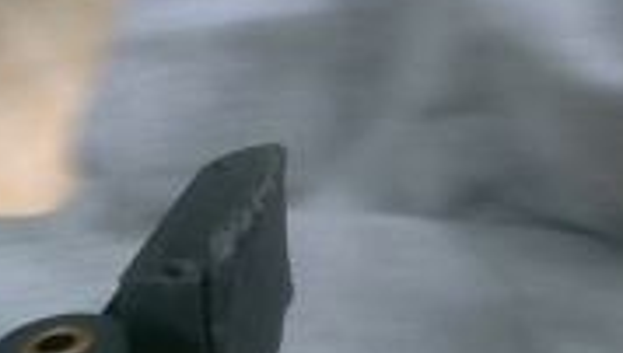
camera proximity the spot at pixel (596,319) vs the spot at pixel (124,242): The spot at pixel (596,319).
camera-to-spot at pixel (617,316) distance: 175 millimeters.
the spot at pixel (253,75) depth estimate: 211 millimeters.
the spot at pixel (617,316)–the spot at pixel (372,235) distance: 63 millimeters.
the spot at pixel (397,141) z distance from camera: 197 millimeters.
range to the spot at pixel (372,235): 195 millimeters.
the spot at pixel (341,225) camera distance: 199 millimeters.
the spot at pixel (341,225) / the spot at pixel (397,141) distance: 26 millimeters.
